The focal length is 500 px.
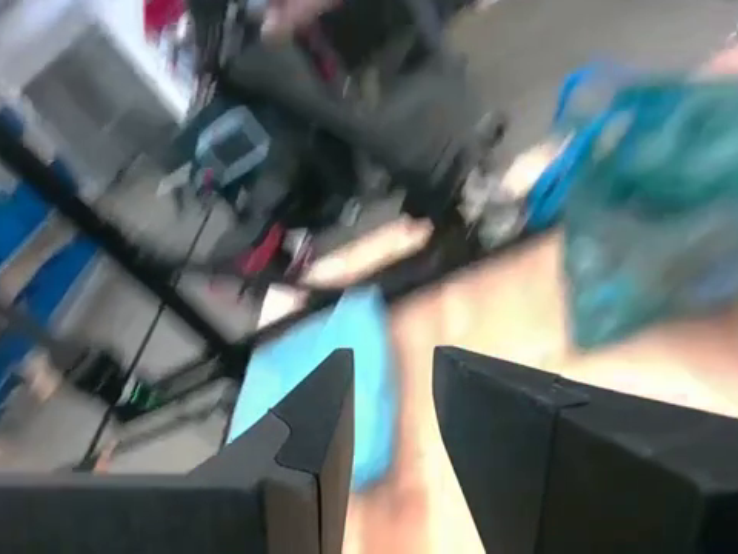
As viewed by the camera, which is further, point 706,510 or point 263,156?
point 263,156

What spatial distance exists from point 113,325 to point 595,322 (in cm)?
380.1

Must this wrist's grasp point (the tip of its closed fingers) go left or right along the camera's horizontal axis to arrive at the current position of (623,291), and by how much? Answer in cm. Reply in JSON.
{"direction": "right", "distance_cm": 20.8}

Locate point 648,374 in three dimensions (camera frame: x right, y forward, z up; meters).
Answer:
(0.224, 0.408, -0.079)

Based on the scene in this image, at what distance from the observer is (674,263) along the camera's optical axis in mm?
399

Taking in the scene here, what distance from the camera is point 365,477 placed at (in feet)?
1.518

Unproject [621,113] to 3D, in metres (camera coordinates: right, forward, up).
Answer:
(0.225, 0.452, 0.146)

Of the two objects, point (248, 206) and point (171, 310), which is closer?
point (171, 310)

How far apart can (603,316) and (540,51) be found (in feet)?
9.406

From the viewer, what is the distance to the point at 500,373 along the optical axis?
8.3 centimetres

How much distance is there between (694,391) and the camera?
381mm

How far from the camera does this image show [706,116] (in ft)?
1.403

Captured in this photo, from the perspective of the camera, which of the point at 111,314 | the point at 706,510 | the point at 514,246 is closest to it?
the point at 706,510

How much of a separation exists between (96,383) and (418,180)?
1.930 feet

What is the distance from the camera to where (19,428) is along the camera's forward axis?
3157 millimetres

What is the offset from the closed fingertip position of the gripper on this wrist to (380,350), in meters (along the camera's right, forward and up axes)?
(0.007, 0.434, -0.060)

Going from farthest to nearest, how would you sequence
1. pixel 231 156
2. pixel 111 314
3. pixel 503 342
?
1. pixel 111 314
2. pixel 231 156
3. pixel 503 342

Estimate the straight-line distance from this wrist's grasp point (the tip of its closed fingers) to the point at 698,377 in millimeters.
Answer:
373

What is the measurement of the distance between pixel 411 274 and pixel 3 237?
3.801m

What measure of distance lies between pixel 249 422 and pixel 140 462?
6.215 ft

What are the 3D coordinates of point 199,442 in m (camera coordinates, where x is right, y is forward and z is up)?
(-0.694, 1.990, -0.674)

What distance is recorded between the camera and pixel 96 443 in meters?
2.468

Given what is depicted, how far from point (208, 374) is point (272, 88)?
17.06 inches

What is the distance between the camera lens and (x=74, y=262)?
13.800 ft

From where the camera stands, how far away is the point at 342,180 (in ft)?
8.769

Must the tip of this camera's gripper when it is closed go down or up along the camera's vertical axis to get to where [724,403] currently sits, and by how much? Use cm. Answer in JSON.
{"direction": "down", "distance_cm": 7.1}

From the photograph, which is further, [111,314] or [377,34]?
[111,314]
